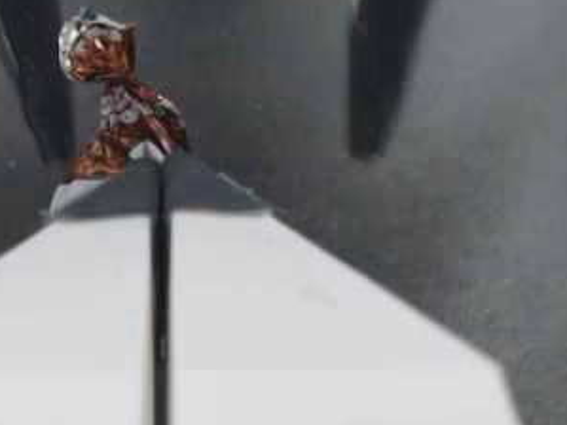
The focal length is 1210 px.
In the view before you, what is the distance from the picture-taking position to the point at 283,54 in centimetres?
44.0

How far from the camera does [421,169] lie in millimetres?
413

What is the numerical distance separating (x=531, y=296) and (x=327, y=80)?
106mm

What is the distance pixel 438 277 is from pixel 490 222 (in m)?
0.028

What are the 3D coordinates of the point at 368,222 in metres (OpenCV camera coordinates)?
(0.027, 0.003, 0.399)

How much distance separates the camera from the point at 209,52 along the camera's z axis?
437 millimetres

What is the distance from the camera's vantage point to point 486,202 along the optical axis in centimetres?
40.7

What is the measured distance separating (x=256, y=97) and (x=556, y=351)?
0.133 m

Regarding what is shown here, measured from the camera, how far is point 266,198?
0.403 m

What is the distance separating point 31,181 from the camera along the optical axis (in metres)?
0.399

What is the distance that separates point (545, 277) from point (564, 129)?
6.2 centimetres

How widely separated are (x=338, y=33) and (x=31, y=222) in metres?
0.136

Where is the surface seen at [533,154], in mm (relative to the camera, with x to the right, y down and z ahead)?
(84, -20, 420)

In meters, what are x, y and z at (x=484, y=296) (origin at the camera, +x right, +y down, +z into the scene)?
(0.062, 0.026, 0.386)

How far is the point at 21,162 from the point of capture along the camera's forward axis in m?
0.403

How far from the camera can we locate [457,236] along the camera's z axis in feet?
1.306

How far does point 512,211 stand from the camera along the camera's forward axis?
15.97 inches

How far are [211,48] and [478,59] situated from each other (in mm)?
96
